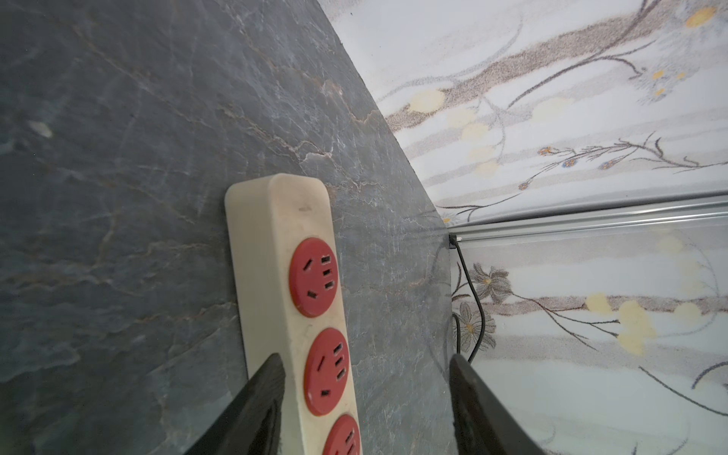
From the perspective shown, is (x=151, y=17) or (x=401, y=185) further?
(x=401, y=185)

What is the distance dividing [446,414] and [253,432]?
0.462 meters

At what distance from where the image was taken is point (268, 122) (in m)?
0.148

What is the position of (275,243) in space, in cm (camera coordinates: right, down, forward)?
(-4.0, 0.8, 10.8)

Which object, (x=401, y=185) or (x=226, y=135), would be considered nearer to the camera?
(x=226, y=135)

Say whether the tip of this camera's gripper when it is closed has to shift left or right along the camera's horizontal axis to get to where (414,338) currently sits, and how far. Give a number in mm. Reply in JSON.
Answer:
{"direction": "right", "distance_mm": 58}

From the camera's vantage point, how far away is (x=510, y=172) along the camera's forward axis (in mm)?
458

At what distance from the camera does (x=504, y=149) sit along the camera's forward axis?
1.348ft

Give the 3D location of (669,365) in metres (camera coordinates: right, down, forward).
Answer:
(0.504, 0.223, 0.428)

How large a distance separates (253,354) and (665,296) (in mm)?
681

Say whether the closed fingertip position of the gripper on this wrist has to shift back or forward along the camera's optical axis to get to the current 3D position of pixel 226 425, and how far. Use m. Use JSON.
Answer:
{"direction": "back", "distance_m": 0.032}

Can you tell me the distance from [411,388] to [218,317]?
26.7cm

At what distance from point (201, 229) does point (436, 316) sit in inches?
16.15

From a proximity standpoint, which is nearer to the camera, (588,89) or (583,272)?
(588,89)

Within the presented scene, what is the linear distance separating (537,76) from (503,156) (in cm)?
13.5

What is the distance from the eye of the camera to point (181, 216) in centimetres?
10.2

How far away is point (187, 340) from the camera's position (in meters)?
0.099

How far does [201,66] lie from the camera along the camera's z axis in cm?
11.6

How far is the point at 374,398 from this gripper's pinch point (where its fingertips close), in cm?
15.8

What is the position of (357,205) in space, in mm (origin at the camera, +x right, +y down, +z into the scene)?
(-11, -16, 233)

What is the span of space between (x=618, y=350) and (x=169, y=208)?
678 millimetres

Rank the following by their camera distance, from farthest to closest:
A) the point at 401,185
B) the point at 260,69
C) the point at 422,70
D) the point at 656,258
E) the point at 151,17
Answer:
the point at 656,258 → the point at 401,185 → the point at 422,70 → the point at 260,69 → the point at 151,17

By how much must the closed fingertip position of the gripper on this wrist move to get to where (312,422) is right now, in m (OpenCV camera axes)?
(-0.026, 0.033, 0.020)

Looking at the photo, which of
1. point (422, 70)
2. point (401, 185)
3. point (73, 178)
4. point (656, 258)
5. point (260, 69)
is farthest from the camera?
point (656, 258)

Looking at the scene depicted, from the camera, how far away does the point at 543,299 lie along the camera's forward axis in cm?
53.8

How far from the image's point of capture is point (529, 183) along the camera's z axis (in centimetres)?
48.7

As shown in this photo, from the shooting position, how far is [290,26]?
6.89 inches
